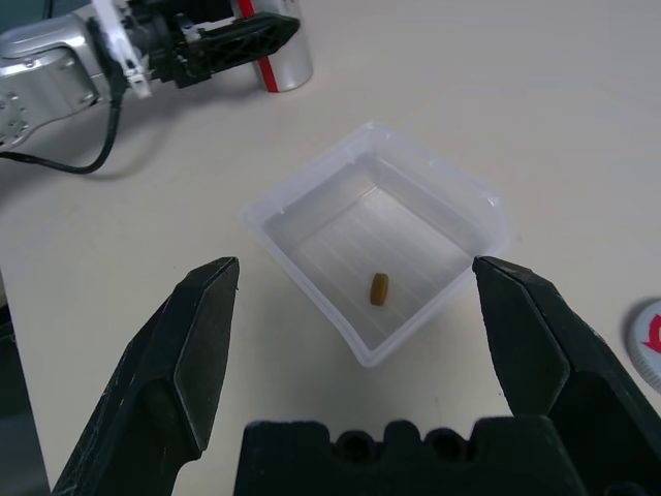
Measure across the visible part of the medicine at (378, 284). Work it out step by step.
True size ≈ 1.9 cm
Edges: (377, 305), (380, 273)
Size in pixels = sqrt((380 - 377)^2 + (305 - 273)^2) = 32 px
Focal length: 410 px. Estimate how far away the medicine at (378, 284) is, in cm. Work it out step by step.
Depth = focal length * true size / size in pixels = 410 * 1.9 / 32 = 24.3 cm
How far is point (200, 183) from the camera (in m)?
0.36
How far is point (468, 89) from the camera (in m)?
0.36
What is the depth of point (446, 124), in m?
0.34
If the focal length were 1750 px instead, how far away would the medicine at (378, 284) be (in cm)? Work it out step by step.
Depth = focal length * true size / size in pixels = 1750 * 1.9 / 32 = 103.9 cm
